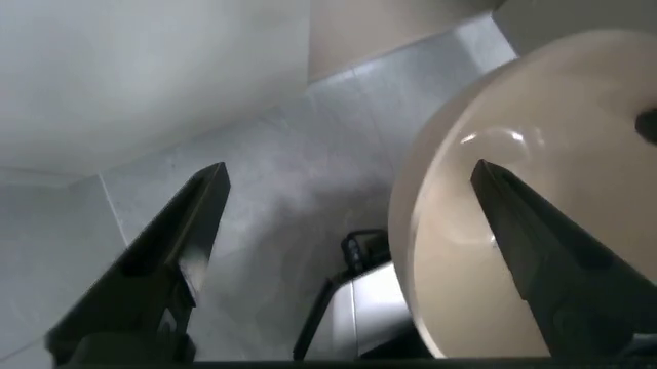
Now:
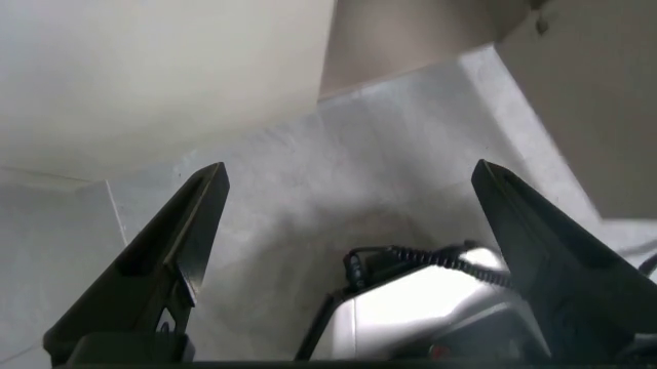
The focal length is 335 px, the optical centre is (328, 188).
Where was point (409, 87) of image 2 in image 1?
[404, 63]
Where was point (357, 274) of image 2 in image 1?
[356, 257]
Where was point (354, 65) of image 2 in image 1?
[344, 42]
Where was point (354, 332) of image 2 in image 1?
[354, 314]
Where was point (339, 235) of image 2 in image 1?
[338, 219]
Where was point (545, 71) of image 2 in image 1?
[545, 38]
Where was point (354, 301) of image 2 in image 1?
[352, 285]
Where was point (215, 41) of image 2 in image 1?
[185, 24]
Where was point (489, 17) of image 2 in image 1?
out of view
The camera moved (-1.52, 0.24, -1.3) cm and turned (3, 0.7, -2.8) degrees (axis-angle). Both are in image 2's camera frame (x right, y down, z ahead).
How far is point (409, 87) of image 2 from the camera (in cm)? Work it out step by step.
In image 1: (404, 63)
Lens distortion: small
Corrected for the turn = (404, 63) rotated by (-3, -0.7, 2.8) degrees = (404, 87)
Shift in x = 404 − 409 = -5 px, too small to triangulate
Depth ≈ 74.9 cm
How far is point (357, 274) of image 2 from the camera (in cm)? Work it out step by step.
In image 1: (356, 257)
Lens distortion: small
Corrected for the turn = (356, 257) rotated by (-3, -0.7, 2.8) degrees = (348, 277)
Shift in x = 348 − 357 = -9 px, too small to triangulate
Depth ≈ 49.4 cm
